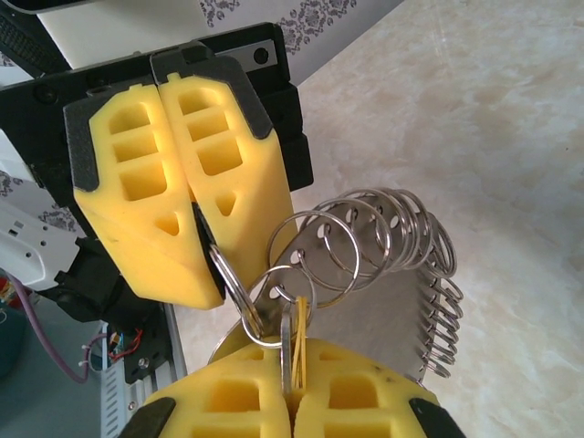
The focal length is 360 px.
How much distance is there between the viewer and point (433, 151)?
0.439 metres

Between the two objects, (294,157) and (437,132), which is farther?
(437,132)

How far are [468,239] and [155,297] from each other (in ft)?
1.090

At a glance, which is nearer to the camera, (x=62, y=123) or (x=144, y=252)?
(x=144, y=252)

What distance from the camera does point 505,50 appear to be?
0.479 m

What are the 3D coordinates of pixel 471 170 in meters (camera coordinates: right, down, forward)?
(0.199, -0.058, 0.396)

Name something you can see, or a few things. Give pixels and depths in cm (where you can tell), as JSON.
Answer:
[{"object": "keyring", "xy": [358, 256]}, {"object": "table", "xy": [484, 109], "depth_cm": 43.8}, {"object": "end ring", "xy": [234, 285]}, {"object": "thin yellow key", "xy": [299, 342], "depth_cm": 7.5}]

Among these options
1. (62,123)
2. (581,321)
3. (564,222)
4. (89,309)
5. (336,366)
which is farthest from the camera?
(89,309)

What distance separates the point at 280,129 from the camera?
14.9cm

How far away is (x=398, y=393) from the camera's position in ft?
0.211

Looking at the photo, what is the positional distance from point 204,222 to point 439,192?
37.2 cm

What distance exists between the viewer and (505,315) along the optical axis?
0.296 m

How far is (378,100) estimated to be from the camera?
0.554 meters

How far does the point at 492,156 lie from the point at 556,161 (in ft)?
0.193

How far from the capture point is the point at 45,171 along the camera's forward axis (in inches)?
4.81

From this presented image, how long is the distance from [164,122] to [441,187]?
368 mm

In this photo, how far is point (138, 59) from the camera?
0.395 feet

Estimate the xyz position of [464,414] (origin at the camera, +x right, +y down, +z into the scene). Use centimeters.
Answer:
(13.1, 14.6, 27.0)
